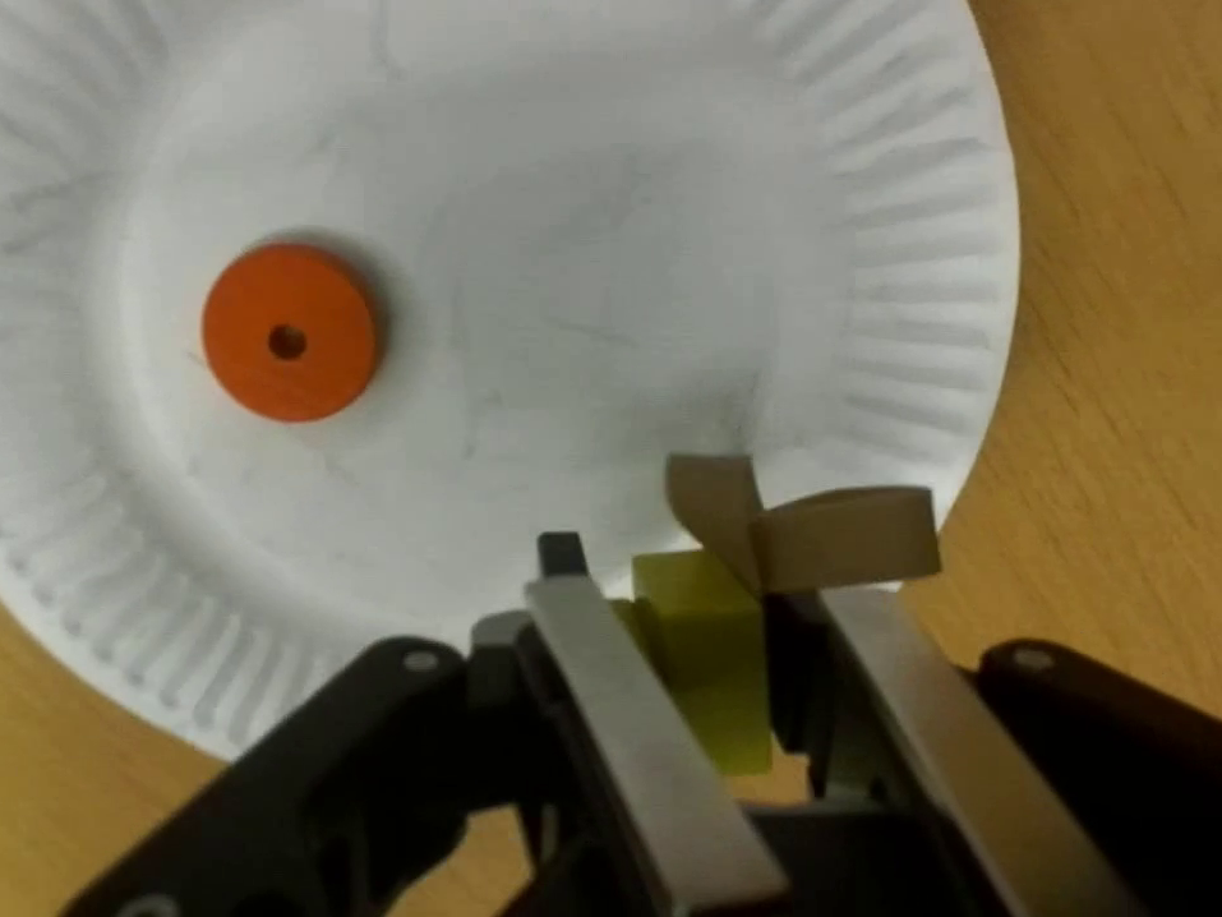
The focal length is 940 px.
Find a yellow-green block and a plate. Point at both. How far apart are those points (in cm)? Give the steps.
Yellow-green block: pixel (724, 639), depth ≈ 13.1 cm
Plate: pixel (565, 257), depth ≈ 19.9 cm
Gap in the image plane ≈ 7.1 cm
Depth gap = 19.9 - 13.1 = 6.8 cm
Straight-line distance = sqrt(gap in the image plane^2 + depth gap^2) = sqrt(7.1^2 + 6.8^2) = 9.8 cm
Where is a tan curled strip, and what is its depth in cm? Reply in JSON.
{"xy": [845, 539], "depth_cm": 12.2}
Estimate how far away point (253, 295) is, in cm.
19.1
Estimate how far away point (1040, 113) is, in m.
0.194
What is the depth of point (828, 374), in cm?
20.4
